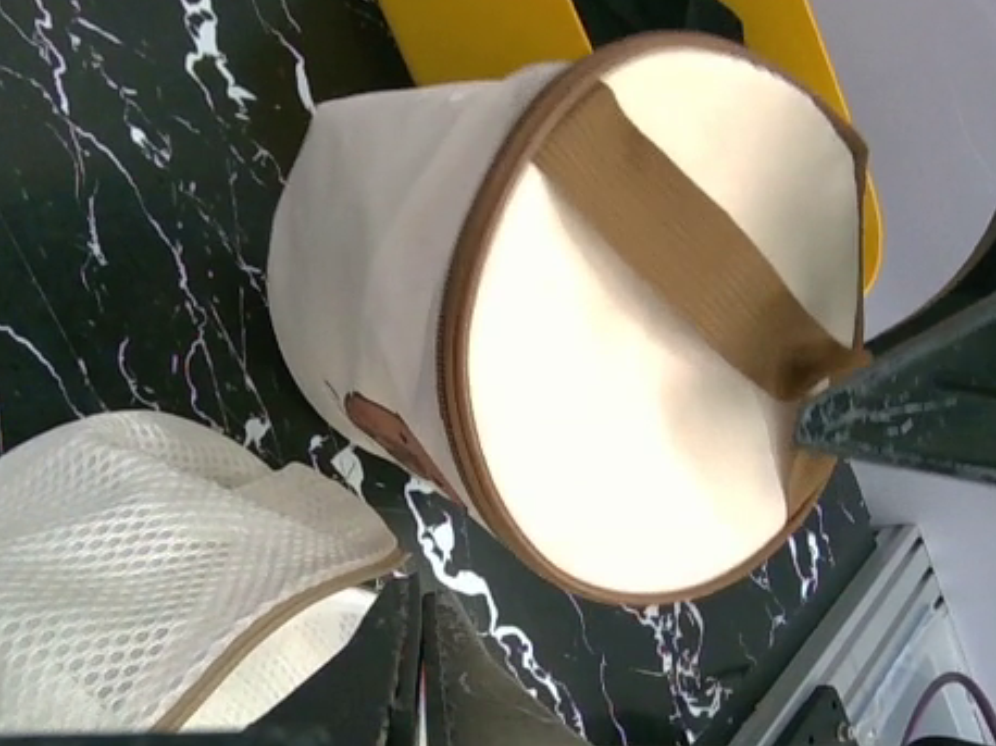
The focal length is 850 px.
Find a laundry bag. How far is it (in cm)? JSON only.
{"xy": [568, 283], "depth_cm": 21.8}
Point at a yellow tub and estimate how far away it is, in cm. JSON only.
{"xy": [466, 22], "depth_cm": 39.1}
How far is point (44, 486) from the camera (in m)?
0.269
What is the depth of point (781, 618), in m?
0.595
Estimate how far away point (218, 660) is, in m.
0.215
